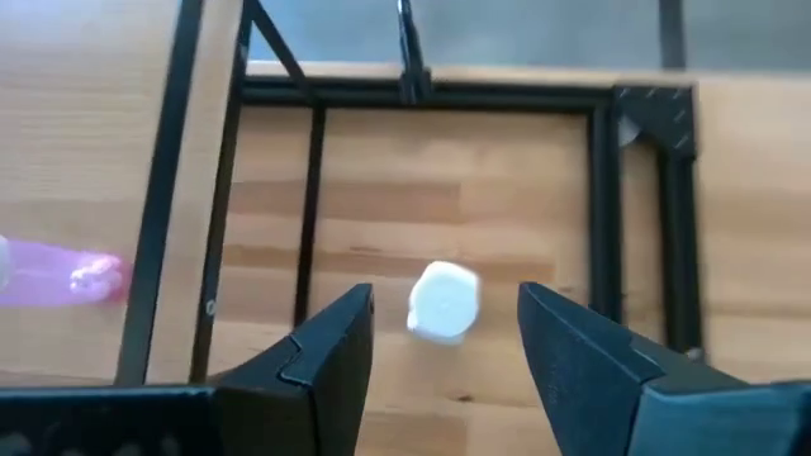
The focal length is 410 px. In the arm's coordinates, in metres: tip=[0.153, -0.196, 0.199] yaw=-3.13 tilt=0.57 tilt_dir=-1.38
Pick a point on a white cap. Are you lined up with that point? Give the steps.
White cap: at (444, 299)
Spot straight below the gripper: (458, 304)
Error right in the picture ~ -0.008 m
Error up in the picture ~ 0.003 m
Picture right, in the arm's axes = (cos(yaw), sin(yaw)) = (cos(-3.13), sin(-3.13)) = (-1.000, -0.012)
Picture up, in the arm's axes = (-sin(yaw), cos(yaw)) = (0.012, -1.000)
Move = error right * picture right + error up * picture up = -0.008 * (-1.000, -0.012) + 0.003 * (0.012, -1.000) = (0.008, -0.003) m
New position = tip + move = (0.153, -0.196) + (0.008, -0.003) = (0.161, -0.199) m
Distance to move = sqrt(0.008**2 + (-0.003)**2) = 0.009 m
Lined up (within 0.02 m)? 0.009 < 0.02, so yes
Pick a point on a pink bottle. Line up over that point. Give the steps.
Pink bottle: at (55, 276)
Spot straight below the gripper: (458, 304)
Error right in the picture ~ -0.185 m
Error up in the picture ~ 0.011 m
Picture right, in the arm's axes = (cos(yaw), sin(yaw)) = (cos(-3.13), sin(-3.13)) = (-1.000, -0.012)
Picture up, in the arm's axes = (-sin(yaw), cos(yaw)) = (0.012, -1.000)
Move = error right * picture right + error up * picture up = -0.185 * (-1.000, -0.012) + 0.011 * (0.012, -1.000) = (0.185, -0.009) m
New position = tip + move = (0.153, -0.196) + (0.185, -0.009) = (0.338, -0.205) m
Distance to move = sqrt(0.185**2 + (-0.009)**2) = 0.185 m
Lined up already (within 0.02 m)? 0.185 >= 0.02, so no
